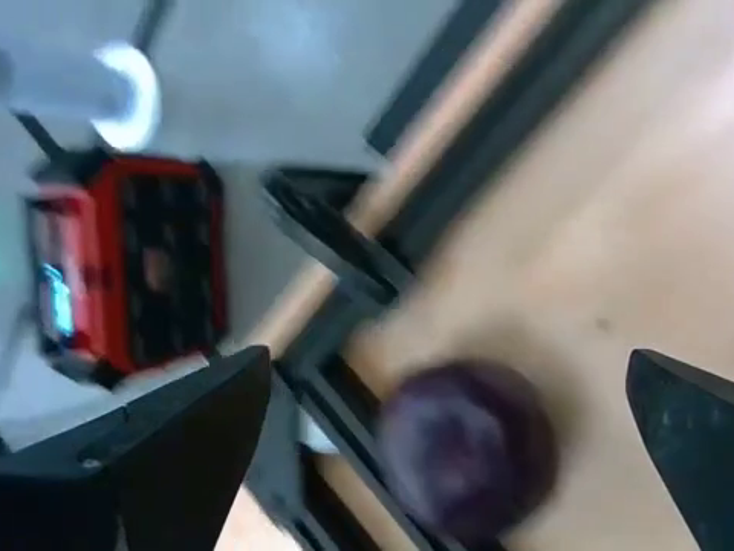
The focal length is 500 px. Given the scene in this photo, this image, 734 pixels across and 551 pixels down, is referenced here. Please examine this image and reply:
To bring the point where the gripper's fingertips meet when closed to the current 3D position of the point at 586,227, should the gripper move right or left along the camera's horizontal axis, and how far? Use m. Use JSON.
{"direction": "right", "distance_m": 0.059}

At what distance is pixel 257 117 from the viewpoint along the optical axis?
3.917 ft

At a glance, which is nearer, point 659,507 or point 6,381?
point 659,507

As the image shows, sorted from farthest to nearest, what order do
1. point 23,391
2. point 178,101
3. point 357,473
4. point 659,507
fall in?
point 23,391 → point 178,101 → point 357,473 → point 659,507

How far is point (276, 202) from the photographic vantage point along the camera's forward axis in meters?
0.18

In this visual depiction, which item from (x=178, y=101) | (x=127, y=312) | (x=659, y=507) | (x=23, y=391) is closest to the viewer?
(x=659, y=507)

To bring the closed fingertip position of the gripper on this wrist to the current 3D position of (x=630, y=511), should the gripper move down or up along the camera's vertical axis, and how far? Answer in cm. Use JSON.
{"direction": "down", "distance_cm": 6.9}

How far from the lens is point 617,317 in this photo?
170mm

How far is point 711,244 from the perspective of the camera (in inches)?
5.99

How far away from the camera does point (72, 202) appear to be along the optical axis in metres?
1.09

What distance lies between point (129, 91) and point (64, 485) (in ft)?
5.37

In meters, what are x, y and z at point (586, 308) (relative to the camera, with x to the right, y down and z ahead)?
(0.081, 0.012, 0.175)

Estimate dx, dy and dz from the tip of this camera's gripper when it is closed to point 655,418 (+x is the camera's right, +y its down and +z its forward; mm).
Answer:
(36, 8, -18)

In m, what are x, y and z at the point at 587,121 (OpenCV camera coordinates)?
(0.077, -0.054, 0.166)

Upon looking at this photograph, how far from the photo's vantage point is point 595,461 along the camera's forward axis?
0.18m

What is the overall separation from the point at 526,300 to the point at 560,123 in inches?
2.60

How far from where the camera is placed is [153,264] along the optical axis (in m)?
1.20

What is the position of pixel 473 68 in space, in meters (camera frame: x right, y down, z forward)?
(0.038, -0.074, 0.175)

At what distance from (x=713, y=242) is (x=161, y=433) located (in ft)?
0.55

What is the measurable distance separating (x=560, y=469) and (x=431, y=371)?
68mm

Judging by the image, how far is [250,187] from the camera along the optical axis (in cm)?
120.6

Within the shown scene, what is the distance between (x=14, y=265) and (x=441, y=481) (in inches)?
94.83

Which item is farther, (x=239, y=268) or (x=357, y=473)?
(x=239, y=268)

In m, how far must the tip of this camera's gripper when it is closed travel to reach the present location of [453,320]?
0.10

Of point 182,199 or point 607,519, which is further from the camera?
point 182,199

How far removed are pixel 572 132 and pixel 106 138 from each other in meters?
1.63

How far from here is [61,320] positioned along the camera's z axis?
1.12 metres
